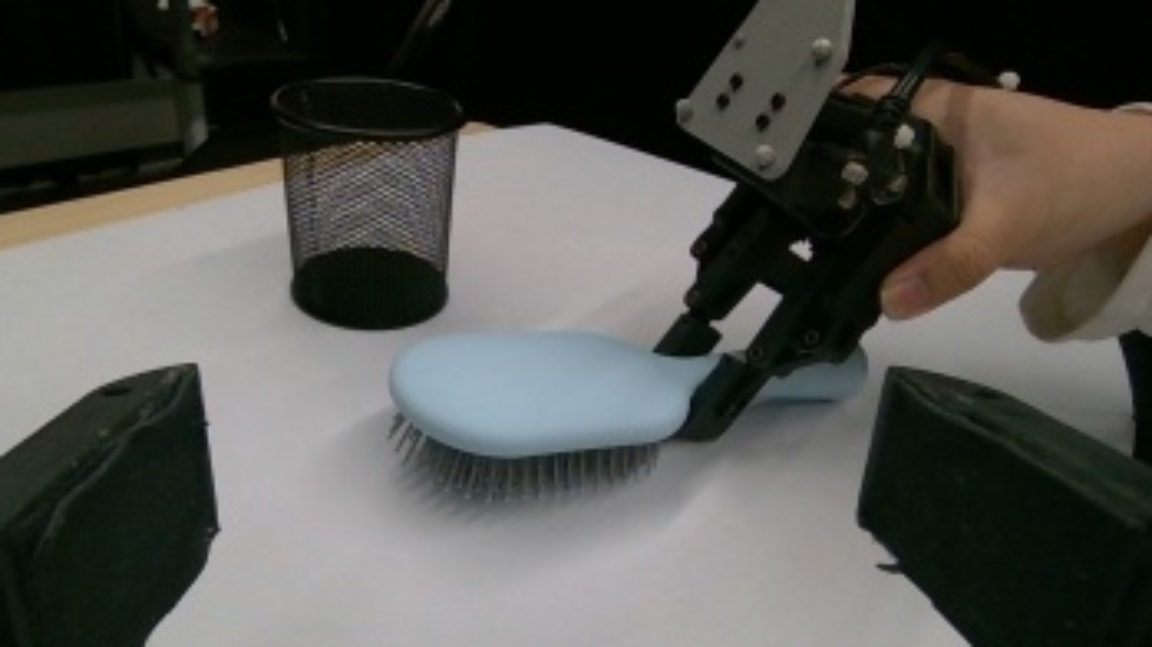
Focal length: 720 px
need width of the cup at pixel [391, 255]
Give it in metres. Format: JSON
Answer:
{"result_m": 0.075}
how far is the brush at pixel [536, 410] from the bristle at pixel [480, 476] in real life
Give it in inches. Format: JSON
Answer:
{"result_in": 1.6}
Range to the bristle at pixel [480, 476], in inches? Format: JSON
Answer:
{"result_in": 10.9}
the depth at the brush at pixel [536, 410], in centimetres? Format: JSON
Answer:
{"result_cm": 25.2}
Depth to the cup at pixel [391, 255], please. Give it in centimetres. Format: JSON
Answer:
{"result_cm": 33.7}
